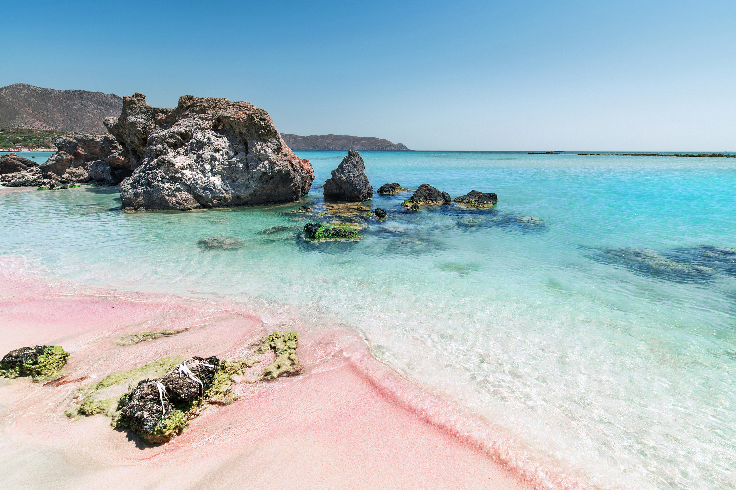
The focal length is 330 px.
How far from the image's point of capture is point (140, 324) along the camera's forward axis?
5.09m

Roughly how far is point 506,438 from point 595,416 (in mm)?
1094

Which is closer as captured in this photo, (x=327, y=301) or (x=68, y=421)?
(x=68, y=421)

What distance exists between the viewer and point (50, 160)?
2439cm

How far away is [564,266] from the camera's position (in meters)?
7.99

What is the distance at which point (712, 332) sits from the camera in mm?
5108

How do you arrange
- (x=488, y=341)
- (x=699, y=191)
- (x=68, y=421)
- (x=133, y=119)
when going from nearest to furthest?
(x=68, y=421)
(x=488, y=341)
(x=133, y=119)
(x=699, y=191)

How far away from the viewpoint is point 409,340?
4846mm

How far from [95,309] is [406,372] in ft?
17.4

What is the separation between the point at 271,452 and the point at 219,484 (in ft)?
1.54

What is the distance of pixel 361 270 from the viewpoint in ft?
24.9

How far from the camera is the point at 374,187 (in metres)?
24.5

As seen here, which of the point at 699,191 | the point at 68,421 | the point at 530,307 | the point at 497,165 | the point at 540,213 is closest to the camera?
the point at 68,421

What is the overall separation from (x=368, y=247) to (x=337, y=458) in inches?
266

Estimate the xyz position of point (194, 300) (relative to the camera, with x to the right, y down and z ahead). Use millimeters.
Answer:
(-3185, 1021, 5995)

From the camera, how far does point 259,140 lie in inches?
614

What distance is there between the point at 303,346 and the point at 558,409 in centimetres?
321

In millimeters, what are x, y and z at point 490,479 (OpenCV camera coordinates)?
(1033, 1993, 2798)

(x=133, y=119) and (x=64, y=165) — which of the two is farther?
(x=64, y=165)

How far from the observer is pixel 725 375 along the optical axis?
4.14 meters

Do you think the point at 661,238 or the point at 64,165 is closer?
the point at 661,238

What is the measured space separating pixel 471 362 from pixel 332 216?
404 inches

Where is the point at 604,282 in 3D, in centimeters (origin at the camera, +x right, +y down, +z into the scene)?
(501, 79, 700)
